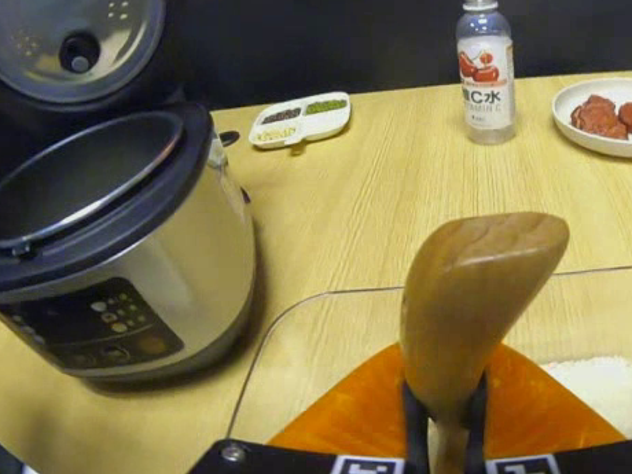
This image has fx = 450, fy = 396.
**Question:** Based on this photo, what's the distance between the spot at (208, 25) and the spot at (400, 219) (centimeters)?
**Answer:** 64

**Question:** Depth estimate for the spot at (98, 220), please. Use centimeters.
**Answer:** 25

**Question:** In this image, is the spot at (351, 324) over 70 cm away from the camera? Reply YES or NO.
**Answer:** NO

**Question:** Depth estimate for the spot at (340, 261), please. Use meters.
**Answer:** 0.40

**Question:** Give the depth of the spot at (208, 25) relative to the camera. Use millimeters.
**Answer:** 770

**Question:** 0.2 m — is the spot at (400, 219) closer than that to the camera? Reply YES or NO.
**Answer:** NO

